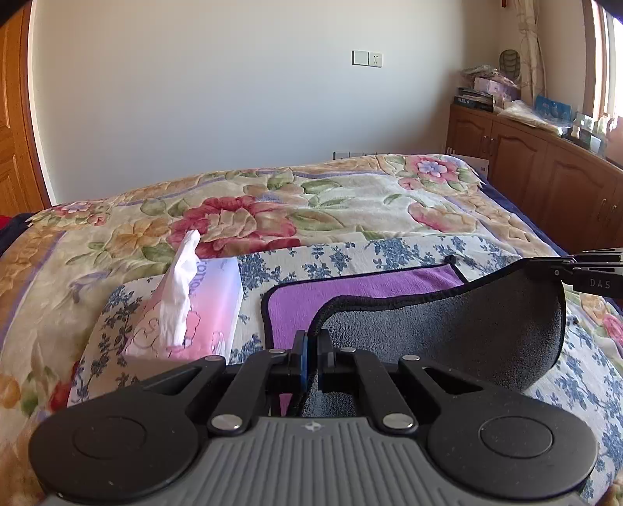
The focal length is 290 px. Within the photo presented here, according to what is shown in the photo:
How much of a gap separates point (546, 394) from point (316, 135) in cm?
148.7

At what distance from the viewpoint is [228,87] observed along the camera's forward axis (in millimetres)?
1164

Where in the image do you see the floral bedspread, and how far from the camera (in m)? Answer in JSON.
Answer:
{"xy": [312, 209], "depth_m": 0.596}

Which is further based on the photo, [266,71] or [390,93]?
[390,93]

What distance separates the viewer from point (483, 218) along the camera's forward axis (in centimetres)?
58.9

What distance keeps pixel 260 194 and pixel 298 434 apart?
0.648m

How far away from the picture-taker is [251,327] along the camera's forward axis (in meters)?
0.311

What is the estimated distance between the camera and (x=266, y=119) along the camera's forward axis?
1310mm

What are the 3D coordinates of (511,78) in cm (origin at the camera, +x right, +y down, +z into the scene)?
(122.5, -118.9, 118.3)

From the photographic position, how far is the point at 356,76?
1257 millimetres

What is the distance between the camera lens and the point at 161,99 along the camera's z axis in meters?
1.102

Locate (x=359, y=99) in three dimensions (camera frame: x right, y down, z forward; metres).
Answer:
(0.243, -0.904, 1.337)

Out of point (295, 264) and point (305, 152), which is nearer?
point (295, 264)

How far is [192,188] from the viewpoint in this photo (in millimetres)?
673

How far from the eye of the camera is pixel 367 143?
4.909 ft

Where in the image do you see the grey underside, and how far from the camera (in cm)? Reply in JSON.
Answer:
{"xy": [447, 334], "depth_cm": 19.6}

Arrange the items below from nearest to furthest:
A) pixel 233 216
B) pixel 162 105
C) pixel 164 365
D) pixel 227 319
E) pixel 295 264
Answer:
pixel 164 365 → pixel 227 319 → pixel 295 264 → pixel 233 216 → pixel 162 105

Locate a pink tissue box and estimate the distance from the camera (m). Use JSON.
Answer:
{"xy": [194, 311], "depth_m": 0.249}

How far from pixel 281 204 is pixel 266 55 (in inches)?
40.66

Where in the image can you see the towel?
[362, 288]

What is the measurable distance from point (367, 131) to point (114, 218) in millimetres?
1337
